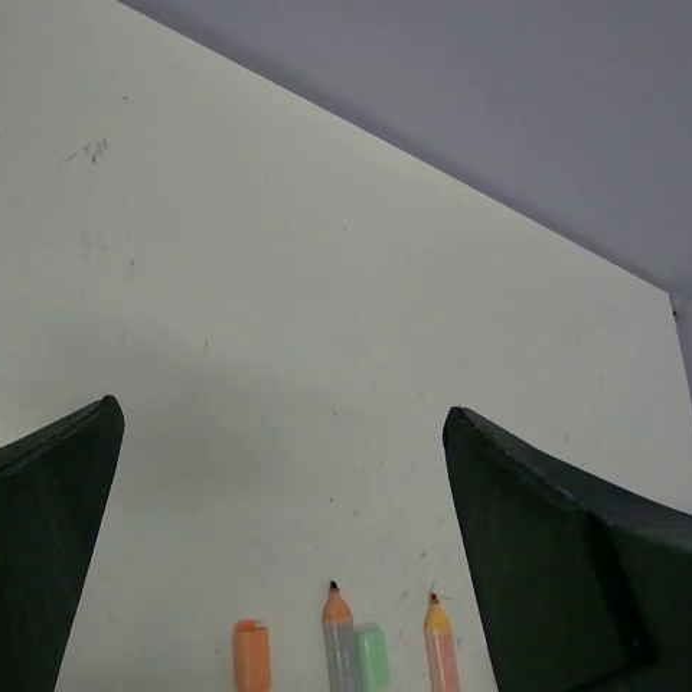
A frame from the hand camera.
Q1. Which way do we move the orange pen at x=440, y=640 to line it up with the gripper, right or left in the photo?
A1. Left.

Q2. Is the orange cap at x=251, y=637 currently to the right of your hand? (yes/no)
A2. No.

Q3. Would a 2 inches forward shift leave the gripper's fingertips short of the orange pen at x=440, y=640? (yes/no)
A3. No.

